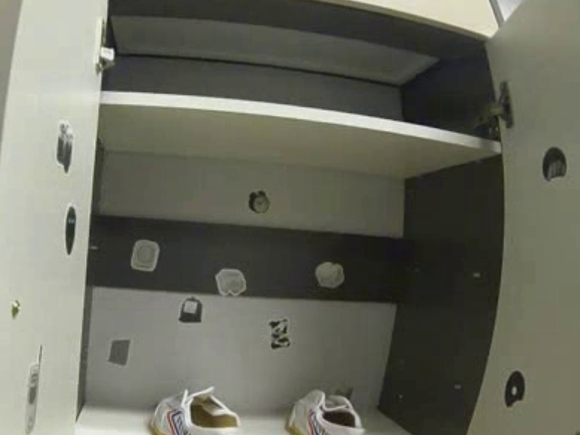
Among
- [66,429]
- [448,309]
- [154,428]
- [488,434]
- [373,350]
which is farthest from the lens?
[373,350]

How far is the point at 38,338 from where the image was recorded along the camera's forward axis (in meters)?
0.23

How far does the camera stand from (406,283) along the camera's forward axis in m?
0.75

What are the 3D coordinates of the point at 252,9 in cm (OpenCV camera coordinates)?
(-2.4, -28.6, 53.7)

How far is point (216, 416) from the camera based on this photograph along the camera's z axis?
1.675 feet

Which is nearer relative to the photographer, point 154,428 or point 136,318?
point 154,428

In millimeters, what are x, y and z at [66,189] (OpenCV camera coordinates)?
(-149, -23, 294)

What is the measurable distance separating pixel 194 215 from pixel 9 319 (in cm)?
51.4

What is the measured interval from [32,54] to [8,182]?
78 millimetres

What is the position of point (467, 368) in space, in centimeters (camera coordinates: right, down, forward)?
(23.8, 19.8, 54.7)

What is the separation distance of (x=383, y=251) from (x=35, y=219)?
0.63 m

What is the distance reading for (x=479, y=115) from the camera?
0.58 m

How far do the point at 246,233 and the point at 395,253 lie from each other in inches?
10.01

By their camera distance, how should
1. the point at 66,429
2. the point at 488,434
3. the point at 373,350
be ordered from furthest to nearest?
1. the point at 373,350
2. the point at 488,434
3. the point at 66,429

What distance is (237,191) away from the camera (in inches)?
28.10

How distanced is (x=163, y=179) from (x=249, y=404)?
0.42 meters

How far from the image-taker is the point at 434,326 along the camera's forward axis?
2.115 ft

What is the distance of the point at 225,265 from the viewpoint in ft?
2.30

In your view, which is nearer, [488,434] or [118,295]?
[488,434]

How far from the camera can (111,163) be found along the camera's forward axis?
662 millimetres

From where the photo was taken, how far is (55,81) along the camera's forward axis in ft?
0.80

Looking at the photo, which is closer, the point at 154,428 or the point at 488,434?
the point at 488,434

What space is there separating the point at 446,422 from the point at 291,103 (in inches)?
22.41
